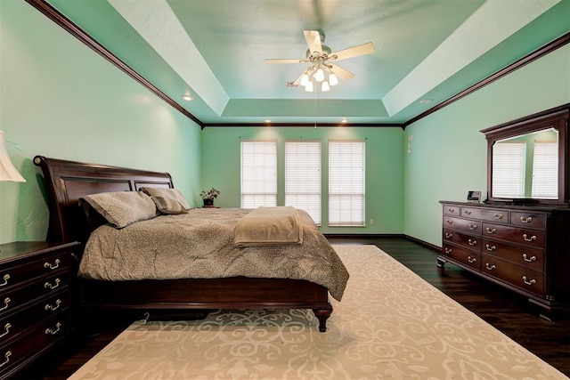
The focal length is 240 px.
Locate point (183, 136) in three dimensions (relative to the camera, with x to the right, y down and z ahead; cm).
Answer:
(-198, -104, 464)

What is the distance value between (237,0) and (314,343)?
10.4ft

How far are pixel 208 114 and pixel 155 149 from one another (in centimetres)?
165

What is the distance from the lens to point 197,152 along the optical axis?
17.8 ft

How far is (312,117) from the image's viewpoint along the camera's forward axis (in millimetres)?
5188

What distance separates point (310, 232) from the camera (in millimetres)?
2020

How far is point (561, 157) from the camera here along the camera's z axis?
93.4 inches

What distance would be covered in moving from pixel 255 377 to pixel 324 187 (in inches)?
179

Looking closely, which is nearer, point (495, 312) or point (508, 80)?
point (495, 312)

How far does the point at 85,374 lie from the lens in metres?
1.53

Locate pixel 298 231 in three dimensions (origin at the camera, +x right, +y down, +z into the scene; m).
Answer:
(0.11, 0.34, 1.96)

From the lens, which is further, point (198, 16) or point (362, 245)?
point (362, 245)

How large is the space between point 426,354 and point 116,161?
357cm

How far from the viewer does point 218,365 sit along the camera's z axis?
161 cm

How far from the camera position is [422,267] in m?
3.55

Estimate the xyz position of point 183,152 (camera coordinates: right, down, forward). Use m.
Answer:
(-1.99, -0.73, 4.65)

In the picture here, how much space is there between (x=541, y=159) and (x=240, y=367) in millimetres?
3547

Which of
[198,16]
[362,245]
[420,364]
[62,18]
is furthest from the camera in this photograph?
[362,245]

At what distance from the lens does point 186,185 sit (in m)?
4.82

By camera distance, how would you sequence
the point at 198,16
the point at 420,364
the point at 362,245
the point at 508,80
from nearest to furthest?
the point at 420,364
the point at 198,16
the point at 508,80
the point at 362,245

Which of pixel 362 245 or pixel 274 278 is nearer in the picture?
pixel 274 278

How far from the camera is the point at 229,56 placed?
3.34m

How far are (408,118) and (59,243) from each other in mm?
5994
